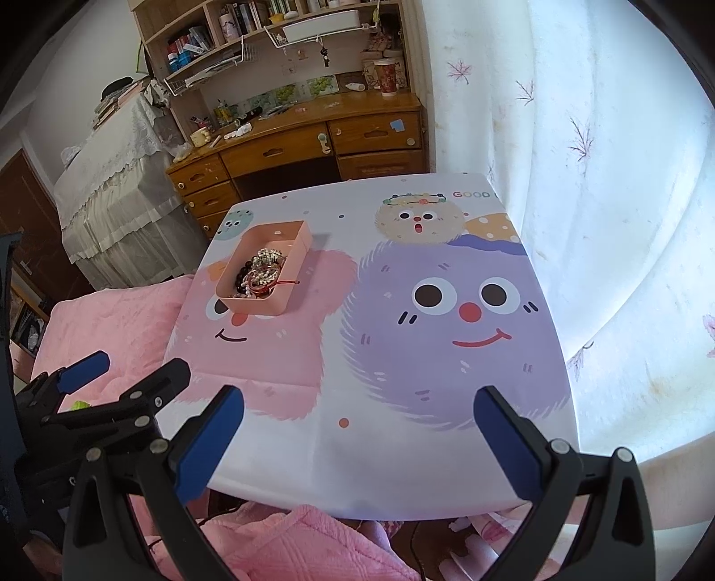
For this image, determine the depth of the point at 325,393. 34.0 centimetres
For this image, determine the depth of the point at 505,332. 33.9 centimetres
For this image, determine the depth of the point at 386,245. 46.7 centimetres
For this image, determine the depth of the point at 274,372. 36.8 centimetres
